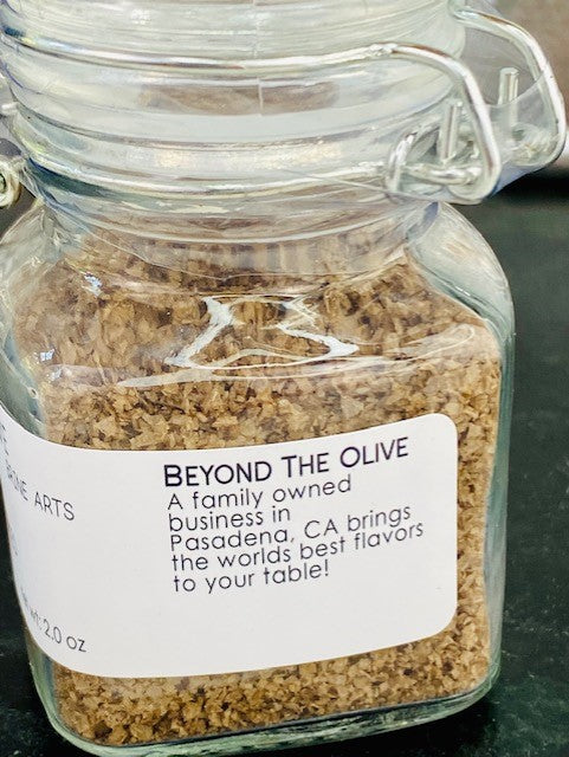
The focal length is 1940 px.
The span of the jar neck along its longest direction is 0.041 metres.
